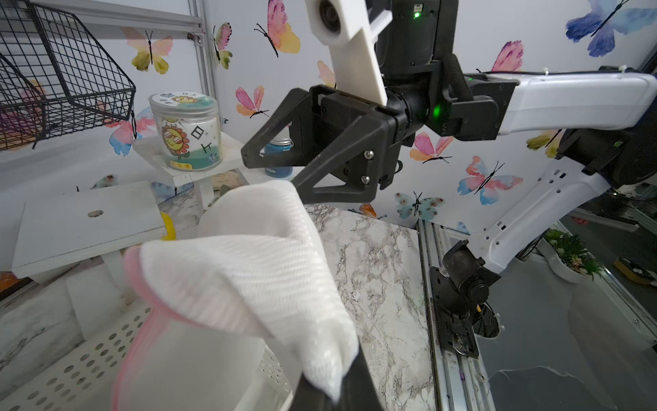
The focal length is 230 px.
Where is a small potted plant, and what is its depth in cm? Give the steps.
Location: (571, 261)
Edge pixels: (552, 268), (583, 244)
Span in pixels = sqrt((583 - 552)^2 + (268 - 244)^2) = 39 px
Physical span: about 11.3 cm
Depth = focal length * physical span / span in pixels = 230 * 11.3 / 39 = 66.6 cm
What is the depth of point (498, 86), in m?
0.215
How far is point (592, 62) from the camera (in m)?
0.506
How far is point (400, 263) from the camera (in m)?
0.613
